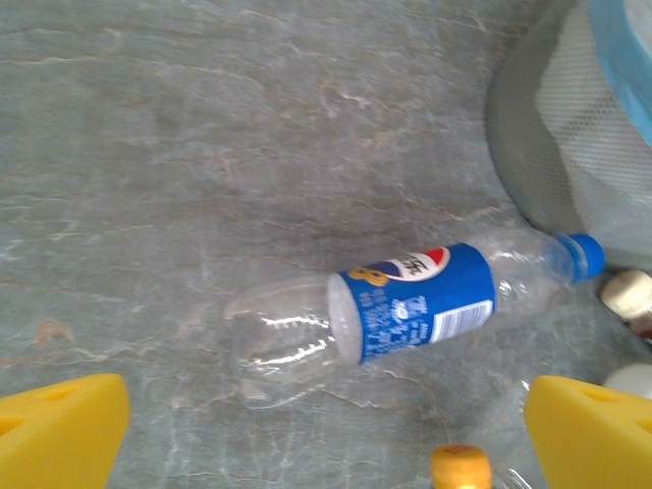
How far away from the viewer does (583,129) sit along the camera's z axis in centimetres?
22.7

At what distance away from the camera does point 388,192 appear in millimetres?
279

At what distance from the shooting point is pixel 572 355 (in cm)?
27.6

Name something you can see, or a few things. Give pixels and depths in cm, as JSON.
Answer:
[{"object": "table", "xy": [183, 122], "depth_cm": 26.3}, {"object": "bin", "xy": [555, 154], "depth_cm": 25.1}, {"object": "blue-labelled bottle", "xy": [412, 307], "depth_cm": 19.6}]

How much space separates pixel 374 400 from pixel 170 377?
121 mm

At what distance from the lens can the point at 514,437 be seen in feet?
0.835

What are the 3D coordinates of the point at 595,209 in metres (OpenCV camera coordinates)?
(0.172, -0.023, 0.248)

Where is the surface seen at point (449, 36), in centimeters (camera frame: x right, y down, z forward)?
(10.5, -17.0, 32.4)

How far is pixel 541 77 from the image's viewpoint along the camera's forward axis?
0.834ft

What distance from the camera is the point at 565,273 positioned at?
0.236 meters

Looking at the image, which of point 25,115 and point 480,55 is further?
point 480,55

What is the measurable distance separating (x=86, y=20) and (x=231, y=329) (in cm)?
22.9

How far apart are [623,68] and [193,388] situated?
0.276 m

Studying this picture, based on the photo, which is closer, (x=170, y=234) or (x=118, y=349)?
(x=118, y=349)

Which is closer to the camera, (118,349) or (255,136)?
(118,349)

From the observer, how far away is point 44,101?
249 mm

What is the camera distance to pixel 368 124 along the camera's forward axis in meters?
0.289

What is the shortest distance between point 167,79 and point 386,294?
0.673 feet
